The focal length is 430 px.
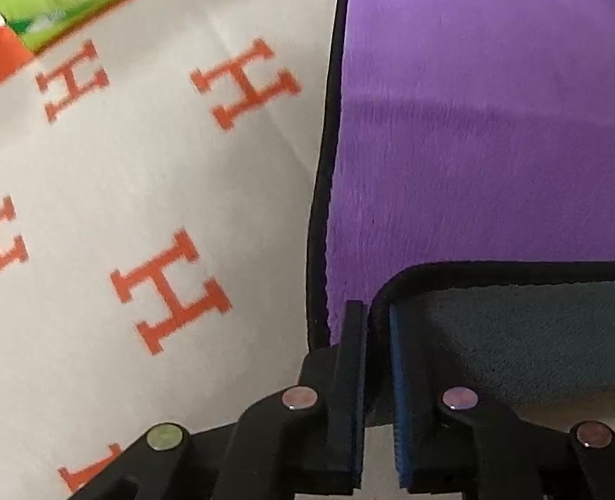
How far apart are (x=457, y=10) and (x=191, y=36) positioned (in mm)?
157

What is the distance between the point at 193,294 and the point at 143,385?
0.050 meters

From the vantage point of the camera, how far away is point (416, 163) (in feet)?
0.637

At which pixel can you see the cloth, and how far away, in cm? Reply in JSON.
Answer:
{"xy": [105, 179], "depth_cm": 20.9}

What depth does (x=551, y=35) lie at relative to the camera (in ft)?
0.676

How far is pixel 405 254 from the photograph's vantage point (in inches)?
7.28

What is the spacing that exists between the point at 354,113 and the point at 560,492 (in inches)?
7.14

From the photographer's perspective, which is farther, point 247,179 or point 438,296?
point 247,179

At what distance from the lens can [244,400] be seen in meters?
0.182

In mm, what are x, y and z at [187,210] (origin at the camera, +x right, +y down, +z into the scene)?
(-58, -18, 202)

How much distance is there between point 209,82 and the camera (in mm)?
217

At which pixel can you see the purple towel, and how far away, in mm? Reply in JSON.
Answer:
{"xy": [527, 122], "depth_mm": 195}

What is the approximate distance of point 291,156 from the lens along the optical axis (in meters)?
0.205

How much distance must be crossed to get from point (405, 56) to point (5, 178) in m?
0.244

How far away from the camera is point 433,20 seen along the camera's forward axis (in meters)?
0.211

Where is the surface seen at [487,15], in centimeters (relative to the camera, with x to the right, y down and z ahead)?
(10.3, -13.6, 21.1)

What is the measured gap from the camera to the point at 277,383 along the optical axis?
0.183m

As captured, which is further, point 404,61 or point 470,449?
point 404,61

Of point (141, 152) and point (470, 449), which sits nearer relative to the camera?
point (470, 449)
